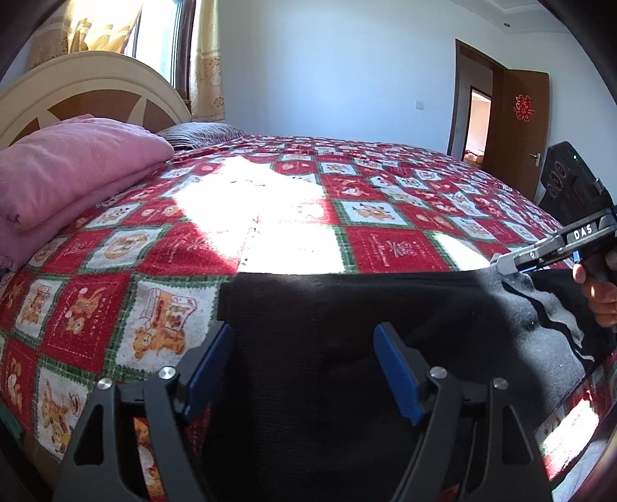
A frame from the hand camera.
Q1. How far does the pants at (347, 309) lie from the point of view of this shot (cm)? A rough figure will do.
A1. 12 centimetres

Q2. What's the z-distance of the spot at (135, 231) from the camera (cm)? A rough figure will do.
A2. 22 centimetres

Q3. Which is closest to the camera between the bed at (386, 247) and the spot at (437, 355)?
A3. the spot at (437, 355)

Q4. Which has more distance from the camera: the spot at (351, 123) or the spot at (383, 146)?
A4. the spot at (351, 123)

